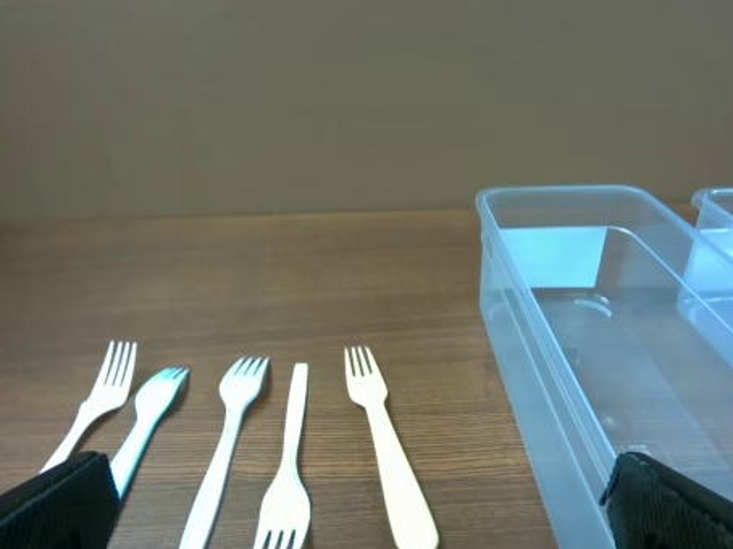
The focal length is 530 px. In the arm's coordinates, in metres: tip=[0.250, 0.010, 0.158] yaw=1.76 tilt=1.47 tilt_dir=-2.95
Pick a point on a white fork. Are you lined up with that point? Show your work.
White fork: at (284, 522)
Where the gripper would land, going straight down: below the image
Offset right in the image ≈ -0.047 m
Offset up in the image ≈ 0.107 m
Image right, in the arm's axes = (cos(yaw), sin(yaw)) = (cos(1.76), sin(1.76)) = (-0.188, 0.982)
Image up, in the arm's axes = (-sin(yaw), cos(yaw)) = (-0.982, -0.188)
Move = offset right * image right + offset up * image up = -0.047 * (-0.188, 0.982) + 0.107 * (-0.982, -0.188) = (-0.096, -0.066) m
New position = tip + move = (0.250, 0.010) + (-0.096, -0.066) = (0.154, -0.056) m
Distance to move = sqrt((-0.096)^2 + (-0.066)^2) = 0.116 m
Lined up (within 0.02 m)? 0.116 >= 0.02, so no
